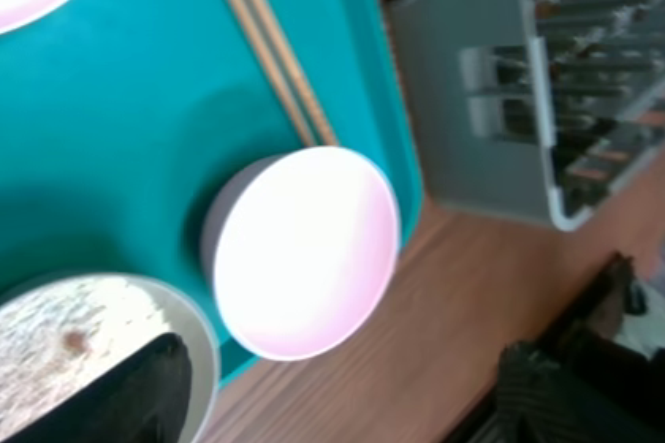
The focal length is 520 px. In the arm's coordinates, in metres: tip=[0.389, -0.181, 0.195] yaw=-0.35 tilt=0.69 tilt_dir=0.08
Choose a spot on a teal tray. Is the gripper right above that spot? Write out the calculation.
Teal tray: pixel (45, 144)
Where the gripper would land: (99, 184)
Offset right in the picture: about -0.022 m
Offset up in the picture: about 0.022 m
Picture right, in the arm's axes = (cos(yaw), sin(yaw)) = (cos(-0.35), sin(-0.35)) = (0.939, -0.343)
Picture up, in the arm's axes = (-sin(yaw), cos(yaw)) = (0.343, 0.939)
Move = offset right * picture right + offset up * picture up = -0.022 * (0.939, -0.343) + 0.022 * (0.343, 0.939) = (-0.013, 0.028) m
New position = tip + move = (0.389, -0.181) + (-0.013, 0.028) = (0.376, -0.153) m
Length of the move = sqrt((-0.013)^2 + 0.028^2) = 0.031 m
Lined up (within 0.02 m)? 0.031 >= 0.02, so no
